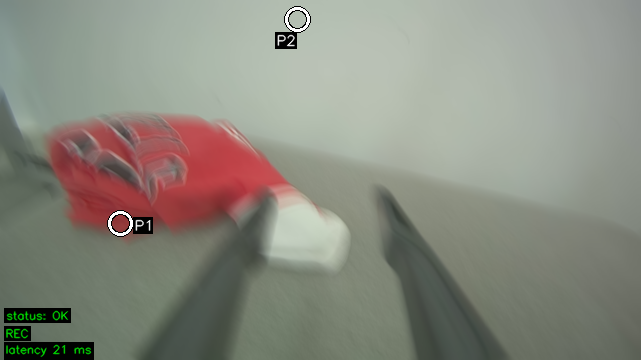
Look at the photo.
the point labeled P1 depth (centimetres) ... 22
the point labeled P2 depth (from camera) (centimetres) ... 52
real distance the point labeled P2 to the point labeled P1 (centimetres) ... 52
